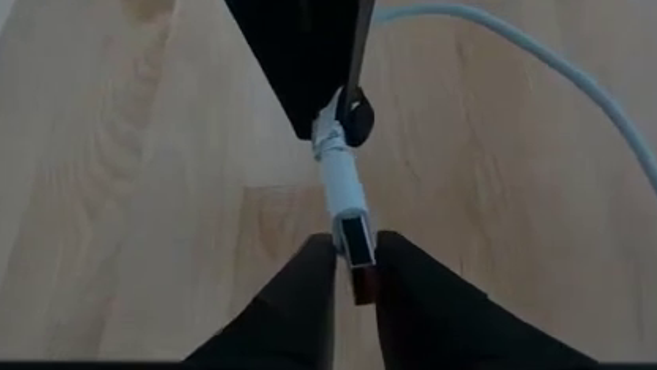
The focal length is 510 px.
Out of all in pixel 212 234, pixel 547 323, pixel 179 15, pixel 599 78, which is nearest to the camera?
pixel 547 323

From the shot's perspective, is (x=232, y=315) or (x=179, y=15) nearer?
(x=232, y=315)

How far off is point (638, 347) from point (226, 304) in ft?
0.423

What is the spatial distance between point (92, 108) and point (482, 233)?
0.551 ft

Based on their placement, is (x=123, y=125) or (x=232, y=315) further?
(x=123, y=125)

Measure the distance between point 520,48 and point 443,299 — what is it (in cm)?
17.3

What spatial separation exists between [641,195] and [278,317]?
0.537 ft

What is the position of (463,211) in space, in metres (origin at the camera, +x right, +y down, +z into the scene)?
(0.047, 0.009, 0.184)

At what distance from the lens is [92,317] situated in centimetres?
17.4

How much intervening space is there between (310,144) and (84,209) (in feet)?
0.300

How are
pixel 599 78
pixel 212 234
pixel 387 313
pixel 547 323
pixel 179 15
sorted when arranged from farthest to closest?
pixel 179 15 → pixel 599 78 → pixel 212 234 → pixel 547 323 → pixel 387 313

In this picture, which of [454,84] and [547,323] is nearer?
[547,323]

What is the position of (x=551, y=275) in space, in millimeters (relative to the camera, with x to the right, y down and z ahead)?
(73, 30, 172)

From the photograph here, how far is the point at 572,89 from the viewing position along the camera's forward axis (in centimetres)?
20.6

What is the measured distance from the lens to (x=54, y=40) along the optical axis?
238 mm

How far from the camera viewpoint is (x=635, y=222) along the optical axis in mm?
179

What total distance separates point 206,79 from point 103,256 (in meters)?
0.086

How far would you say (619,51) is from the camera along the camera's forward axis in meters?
0.213

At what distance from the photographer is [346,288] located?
6.80 inches

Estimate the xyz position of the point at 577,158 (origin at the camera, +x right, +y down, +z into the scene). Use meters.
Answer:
(0.091, -0.010, 0.192)

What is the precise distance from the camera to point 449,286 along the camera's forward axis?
80 mm

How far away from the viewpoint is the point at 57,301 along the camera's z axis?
178mm

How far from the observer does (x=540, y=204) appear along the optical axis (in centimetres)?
18.4
